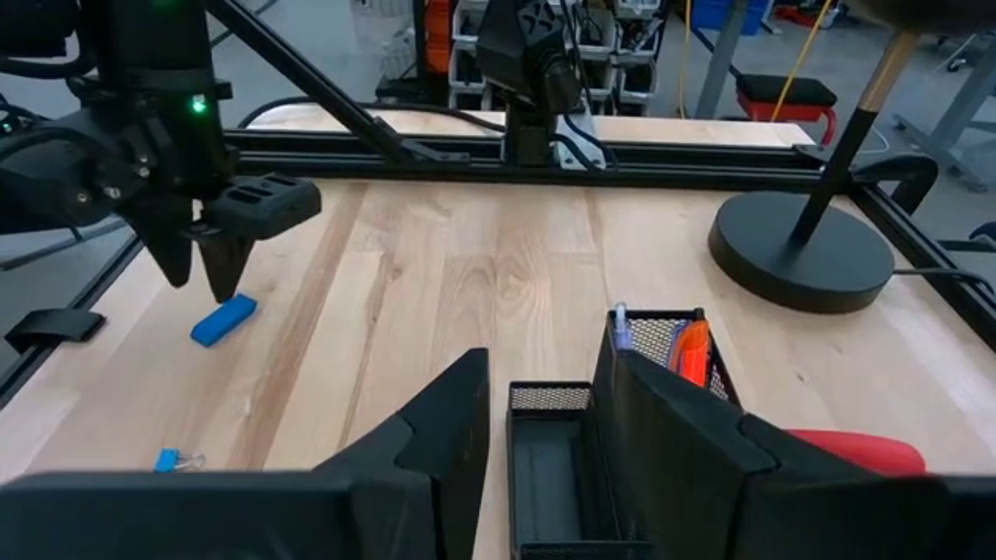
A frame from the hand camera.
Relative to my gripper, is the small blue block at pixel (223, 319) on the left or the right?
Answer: left
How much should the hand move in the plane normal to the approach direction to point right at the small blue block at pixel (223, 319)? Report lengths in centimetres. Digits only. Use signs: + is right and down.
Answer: (-22.4, 10.7)
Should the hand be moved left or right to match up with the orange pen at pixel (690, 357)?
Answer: right
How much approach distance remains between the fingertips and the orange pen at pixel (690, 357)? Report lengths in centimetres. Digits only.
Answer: 12.0
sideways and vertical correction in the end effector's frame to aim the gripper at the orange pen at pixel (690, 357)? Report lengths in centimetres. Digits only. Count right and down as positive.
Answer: (8.1, 6.4)
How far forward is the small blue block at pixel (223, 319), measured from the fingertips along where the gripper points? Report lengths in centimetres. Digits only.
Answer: 25.3
